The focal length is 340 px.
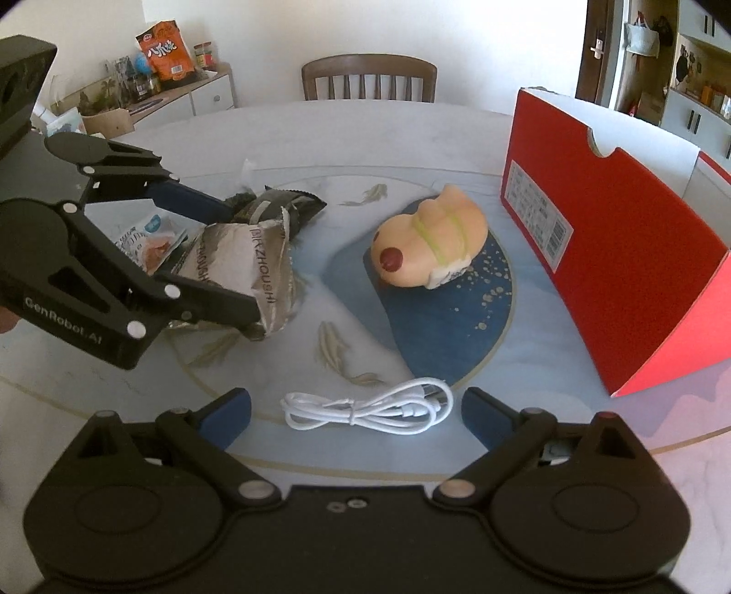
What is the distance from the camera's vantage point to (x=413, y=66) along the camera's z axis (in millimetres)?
880

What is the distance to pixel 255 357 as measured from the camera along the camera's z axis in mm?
170

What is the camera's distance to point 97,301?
0.104 metres

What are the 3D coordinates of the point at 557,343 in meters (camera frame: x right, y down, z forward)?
(0.112, 0.016, 0.172)

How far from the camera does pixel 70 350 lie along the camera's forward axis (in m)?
0.173

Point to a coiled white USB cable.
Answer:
(370, 409)

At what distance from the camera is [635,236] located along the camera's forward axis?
118 millimetres

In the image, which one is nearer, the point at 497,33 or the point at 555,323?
the point at 555,323

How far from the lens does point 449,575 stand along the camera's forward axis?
0.037 meters

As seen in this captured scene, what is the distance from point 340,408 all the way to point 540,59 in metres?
1.326

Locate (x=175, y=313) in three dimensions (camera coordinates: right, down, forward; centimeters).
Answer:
(-7.7, 0.0, 13.0)

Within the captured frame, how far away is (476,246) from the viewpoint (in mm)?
181

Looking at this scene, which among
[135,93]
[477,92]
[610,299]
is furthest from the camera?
[477,92]

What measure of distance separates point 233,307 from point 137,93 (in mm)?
1074

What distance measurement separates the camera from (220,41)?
0.807m

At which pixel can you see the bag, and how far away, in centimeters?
[246,270], 16.6 centimeters

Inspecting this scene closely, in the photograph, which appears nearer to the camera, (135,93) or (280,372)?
(280,372)

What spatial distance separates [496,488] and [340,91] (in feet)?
3.959

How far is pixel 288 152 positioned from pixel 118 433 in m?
0.412
